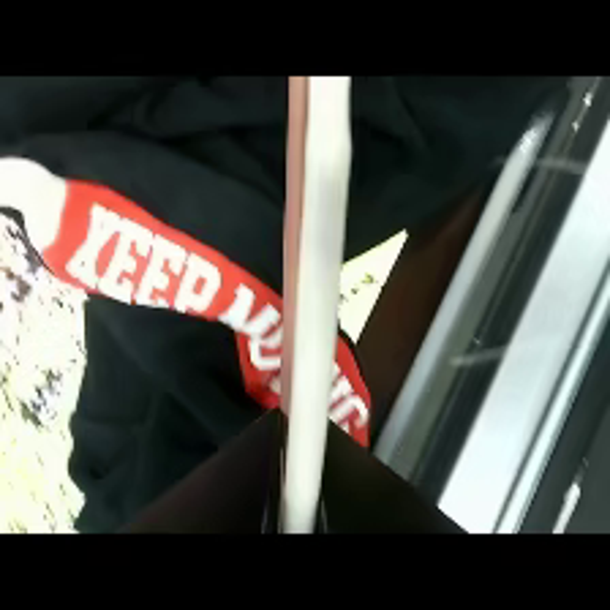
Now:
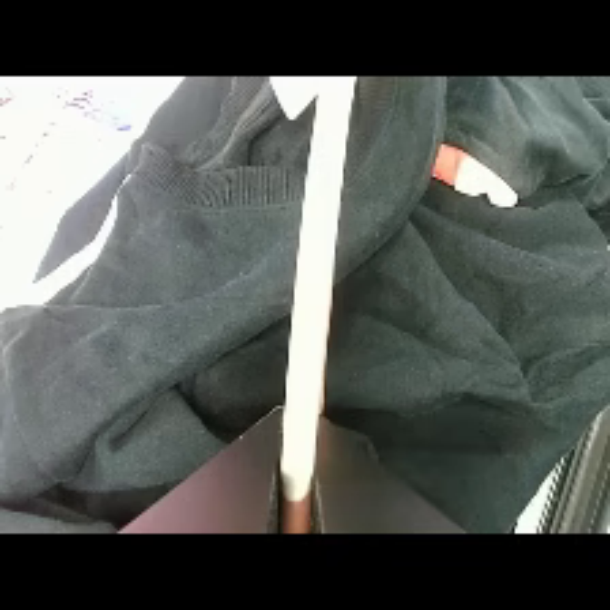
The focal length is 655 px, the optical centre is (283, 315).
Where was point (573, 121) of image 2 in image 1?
out of view
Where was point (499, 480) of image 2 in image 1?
[498, 109]
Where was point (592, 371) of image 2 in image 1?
out of view
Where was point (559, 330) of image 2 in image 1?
out of view
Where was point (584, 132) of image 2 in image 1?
out of view
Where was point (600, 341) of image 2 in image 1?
out of view
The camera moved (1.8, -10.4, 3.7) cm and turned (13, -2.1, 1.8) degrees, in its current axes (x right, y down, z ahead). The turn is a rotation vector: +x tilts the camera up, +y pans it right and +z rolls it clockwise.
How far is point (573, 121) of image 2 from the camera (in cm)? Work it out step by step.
Same point in image 1: out of view, so can't triangulate
Estimated depth ≈ 26.2 cm
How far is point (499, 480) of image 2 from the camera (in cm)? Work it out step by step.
Same point in image 1: (498, 109)
Lens distortion: small
With the camera's turn undone = (498, 109) rotated by (-13, 2.1, -1.8) degrees = (511, 256)
Disparity in y = 256 - 480 = -224 px
Pixels from centre = 256 - 315 = -59 px
Depth = (focal length · move down - pixels from centre · move ahead) / disparity = (655 · (-10.4) - (-59) · 3.7) / (-224) = (-6812 - (-218.3)) / (-224) = -6593.7 / (-224) = 29.4 cm
